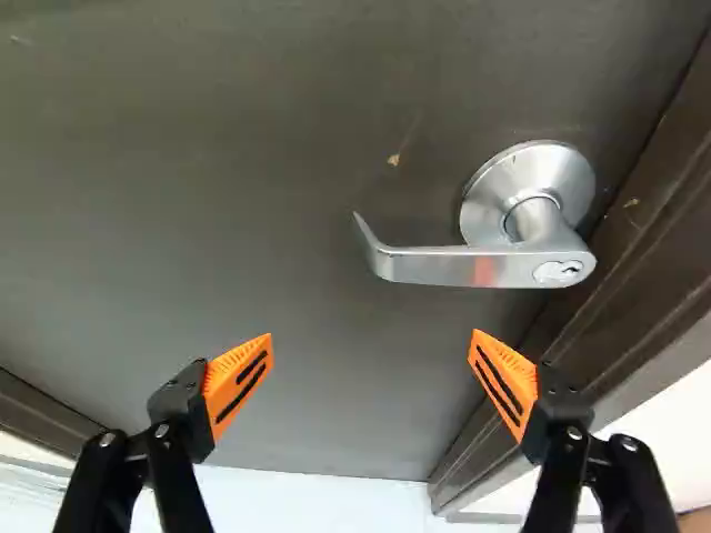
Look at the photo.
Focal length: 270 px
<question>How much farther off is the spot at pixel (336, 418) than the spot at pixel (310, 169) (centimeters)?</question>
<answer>31.6 centimetres</answer>
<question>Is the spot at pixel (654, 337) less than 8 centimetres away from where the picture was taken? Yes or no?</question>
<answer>no</answer>
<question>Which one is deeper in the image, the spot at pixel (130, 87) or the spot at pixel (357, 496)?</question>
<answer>the spot at pixel (357, 496)</answer>
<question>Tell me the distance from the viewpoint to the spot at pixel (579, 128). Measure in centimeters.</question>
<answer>15.6 centimetres</answer>
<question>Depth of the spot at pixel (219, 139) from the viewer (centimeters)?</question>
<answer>17.6 centimetres</answer>
